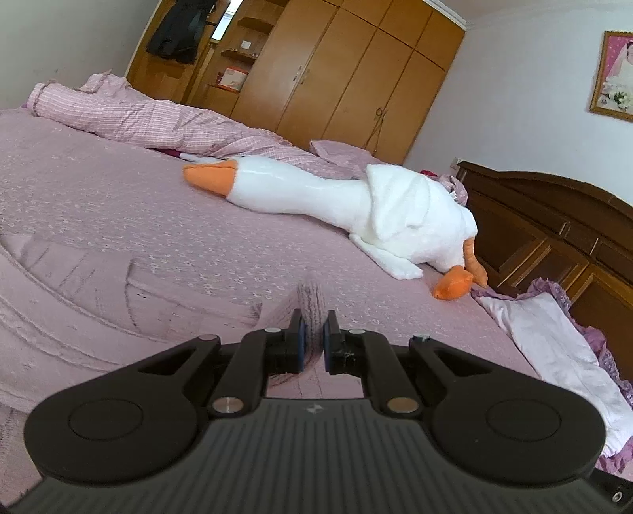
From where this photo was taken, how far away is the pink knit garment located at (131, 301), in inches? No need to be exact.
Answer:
About 10 inches.
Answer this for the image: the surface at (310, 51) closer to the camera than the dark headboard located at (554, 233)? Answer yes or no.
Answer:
no
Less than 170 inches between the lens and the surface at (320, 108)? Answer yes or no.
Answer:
yes
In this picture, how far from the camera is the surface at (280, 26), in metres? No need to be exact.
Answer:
That's 2.05 metres.
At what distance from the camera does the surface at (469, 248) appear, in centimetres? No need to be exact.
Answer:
Somewhere near 94 centimetres.
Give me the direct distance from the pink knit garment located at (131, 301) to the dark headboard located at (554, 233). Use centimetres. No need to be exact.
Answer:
About 148 centimetres, straight-line.
